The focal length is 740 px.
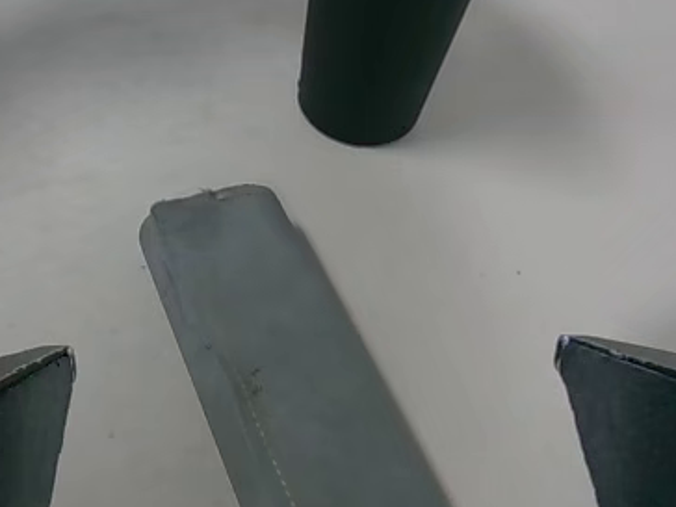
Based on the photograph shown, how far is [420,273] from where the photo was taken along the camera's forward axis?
30.6 centimetres

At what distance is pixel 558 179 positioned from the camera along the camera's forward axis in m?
0.356

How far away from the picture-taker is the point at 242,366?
0.786ft

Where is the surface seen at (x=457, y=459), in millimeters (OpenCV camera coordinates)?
(41, 72, 259)

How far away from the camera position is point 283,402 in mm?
234

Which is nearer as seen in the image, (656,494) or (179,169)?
(656,494)

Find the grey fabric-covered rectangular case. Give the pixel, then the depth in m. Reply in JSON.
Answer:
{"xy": [290, 392], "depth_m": 0.237}

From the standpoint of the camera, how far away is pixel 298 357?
9.63 inches

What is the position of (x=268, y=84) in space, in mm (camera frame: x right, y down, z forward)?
(-35, -82, 362)

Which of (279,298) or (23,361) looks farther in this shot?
(279,298)

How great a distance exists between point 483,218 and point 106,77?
188 mm

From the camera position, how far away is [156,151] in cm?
32.2

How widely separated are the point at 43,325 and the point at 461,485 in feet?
0.523

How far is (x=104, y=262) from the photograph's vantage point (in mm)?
282

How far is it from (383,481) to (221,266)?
3.64 inches

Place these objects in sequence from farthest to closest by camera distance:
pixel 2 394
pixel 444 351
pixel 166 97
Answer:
pixel 166 97
pixel 444 351
pixel 2 394

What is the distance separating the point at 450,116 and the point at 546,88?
0.198 feet

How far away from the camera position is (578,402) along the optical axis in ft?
0.343
